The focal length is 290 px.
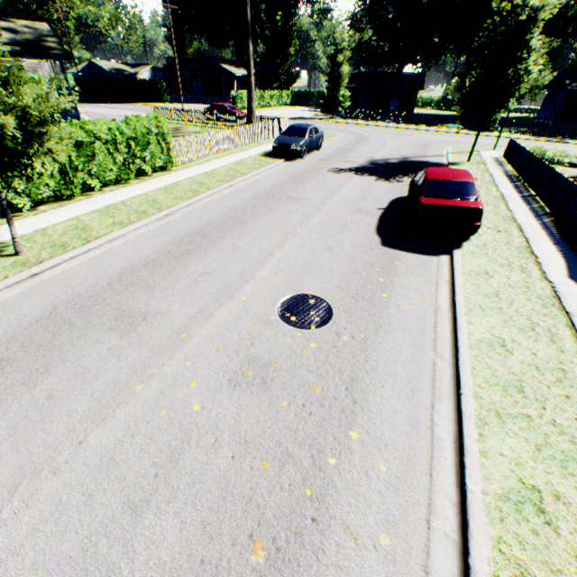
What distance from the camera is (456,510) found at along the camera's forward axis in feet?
10.5

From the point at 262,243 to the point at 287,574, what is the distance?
6.80m

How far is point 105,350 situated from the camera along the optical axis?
4824mm

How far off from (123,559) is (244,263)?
18.3 feet

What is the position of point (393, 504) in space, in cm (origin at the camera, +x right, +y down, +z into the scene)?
(117, 241, 322)

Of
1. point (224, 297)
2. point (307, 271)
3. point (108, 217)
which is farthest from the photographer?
point (108, 217)

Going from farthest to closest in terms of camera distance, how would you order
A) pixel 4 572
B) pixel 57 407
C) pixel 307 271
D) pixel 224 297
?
pixel 307 271
pixel 224 297
pixel 57 407
pixel 4 572

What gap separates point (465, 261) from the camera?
7641mm

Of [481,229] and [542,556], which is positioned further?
[481,229]

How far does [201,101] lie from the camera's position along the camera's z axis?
53125mm

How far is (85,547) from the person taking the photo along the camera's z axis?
2.81 m

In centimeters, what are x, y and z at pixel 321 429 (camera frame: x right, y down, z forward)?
(44, 189, 387)

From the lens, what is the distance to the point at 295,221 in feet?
31.6

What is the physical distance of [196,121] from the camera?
28.1m

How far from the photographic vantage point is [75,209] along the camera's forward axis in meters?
9.46

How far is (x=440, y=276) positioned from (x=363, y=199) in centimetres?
566

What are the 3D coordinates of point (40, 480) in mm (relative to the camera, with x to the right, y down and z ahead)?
(-2806, 2165, 3260)

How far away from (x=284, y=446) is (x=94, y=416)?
2.60 metres

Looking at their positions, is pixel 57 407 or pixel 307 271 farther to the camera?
pixel 307 271

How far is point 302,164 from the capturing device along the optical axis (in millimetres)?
16406

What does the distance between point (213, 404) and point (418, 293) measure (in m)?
4.95

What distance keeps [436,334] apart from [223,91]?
59.9 metres
